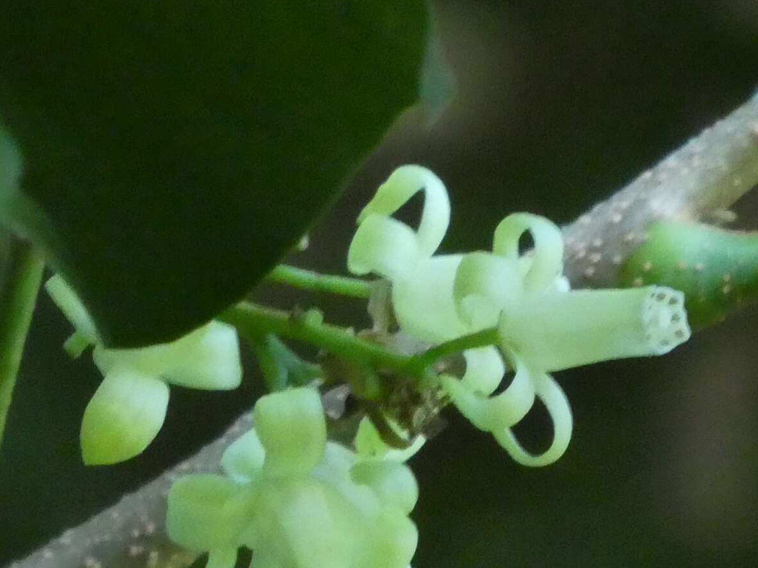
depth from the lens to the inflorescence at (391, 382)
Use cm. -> It's roughly 14.2cm from the lens.
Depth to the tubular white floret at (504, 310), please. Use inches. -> 5.5in from the camera.
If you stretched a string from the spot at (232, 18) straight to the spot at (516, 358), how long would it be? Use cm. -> Close to 2.7cm.
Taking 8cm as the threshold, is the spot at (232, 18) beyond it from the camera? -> Yep
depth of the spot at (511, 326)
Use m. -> 0.139m, roughly.
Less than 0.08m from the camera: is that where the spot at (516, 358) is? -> Nope
